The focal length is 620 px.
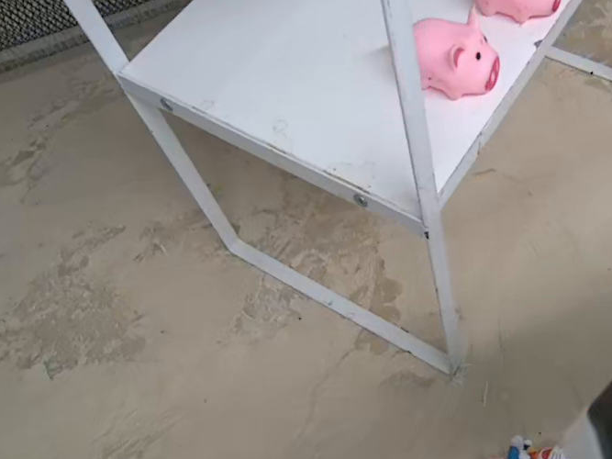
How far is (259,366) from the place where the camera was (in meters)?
0.45

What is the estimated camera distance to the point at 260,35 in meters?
0.38

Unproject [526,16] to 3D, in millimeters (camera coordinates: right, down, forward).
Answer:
(116, -104, 324)

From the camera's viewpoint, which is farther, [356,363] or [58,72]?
[58,72]

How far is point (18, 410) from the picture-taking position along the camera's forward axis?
49.1 cm

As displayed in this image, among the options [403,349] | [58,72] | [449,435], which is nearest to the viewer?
[449,435]

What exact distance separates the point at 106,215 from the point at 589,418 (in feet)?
1.51

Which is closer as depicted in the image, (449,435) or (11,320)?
(449,435)

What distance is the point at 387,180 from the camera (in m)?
0.30

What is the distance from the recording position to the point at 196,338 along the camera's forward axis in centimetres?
48.1

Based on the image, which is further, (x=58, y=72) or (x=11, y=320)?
(x=58, y=72)

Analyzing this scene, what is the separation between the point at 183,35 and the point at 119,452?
255mm

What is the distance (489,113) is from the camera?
0.990 feet

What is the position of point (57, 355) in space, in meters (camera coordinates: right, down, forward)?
(-0.175, 0.092, 0.508)

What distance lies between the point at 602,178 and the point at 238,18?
0.911 feet

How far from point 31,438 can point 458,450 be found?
29.7 cm

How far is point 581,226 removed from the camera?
43.6 cm

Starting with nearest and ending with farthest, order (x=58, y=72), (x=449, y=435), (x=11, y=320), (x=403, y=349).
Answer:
(x=449, y=435), (x=403, y=349), (x=11, y=320), (x=58, y=72)

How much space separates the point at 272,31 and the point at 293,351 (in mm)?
197

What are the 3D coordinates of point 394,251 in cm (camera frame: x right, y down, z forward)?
(6.8, 1.7, 47.2)

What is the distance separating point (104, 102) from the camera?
0.65 metres

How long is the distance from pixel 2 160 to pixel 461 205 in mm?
412

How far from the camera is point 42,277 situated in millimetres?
554
